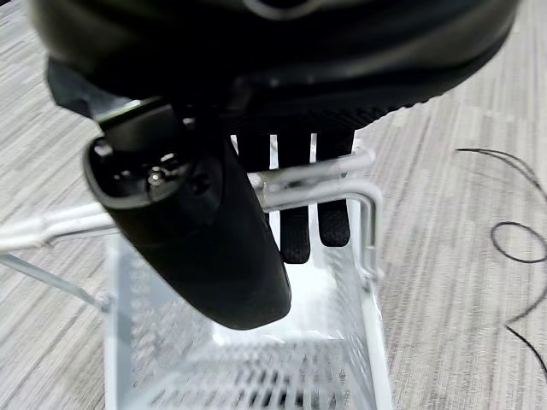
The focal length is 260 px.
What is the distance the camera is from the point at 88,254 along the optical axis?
0.73m

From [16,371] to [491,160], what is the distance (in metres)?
1.37

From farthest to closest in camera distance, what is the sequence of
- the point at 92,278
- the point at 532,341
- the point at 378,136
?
the point at 378,136 > the point at 92,278 > the point at 532,341

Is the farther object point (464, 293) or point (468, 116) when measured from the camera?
point (468, 116)

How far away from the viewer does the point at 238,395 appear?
0.909 ft

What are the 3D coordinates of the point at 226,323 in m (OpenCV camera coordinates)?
(-0.015, 0.035, 0.083)

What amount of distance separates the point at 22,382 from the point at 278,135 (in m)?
0.84

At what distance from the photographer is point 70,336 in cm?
61.3

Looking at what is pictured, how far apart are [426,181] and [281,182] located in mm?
802

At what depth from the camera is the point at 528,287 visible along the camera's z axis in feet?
1.90

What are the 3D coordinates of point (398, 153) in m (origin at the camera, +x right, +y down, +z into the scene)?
(0.404, -0.192, 0.826)

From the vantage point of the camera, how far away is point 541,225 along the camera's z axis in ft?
2.14

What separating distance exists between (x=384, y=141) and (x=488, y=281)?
494 mm

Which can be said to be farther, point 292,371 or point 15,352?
point 15,352

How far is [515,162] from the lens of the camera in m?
0.77

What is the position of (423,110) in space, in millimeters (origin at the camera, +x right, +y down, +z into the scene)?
(541, -368, 925)

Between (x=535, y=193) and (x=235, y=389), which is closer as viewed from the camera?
(x=235, y=389)

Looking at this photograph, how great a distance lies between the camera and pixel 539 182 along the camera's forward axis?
2.387 ft

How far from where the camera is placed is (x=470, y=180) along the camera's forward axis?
746 mm

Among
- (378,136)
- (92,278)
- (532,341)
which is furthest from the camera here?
(378,136)

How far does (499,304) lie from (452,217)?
0.23 m

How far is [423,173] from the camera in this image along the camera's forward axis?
2.538ft

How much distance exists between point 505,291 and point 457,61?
747 millimetres
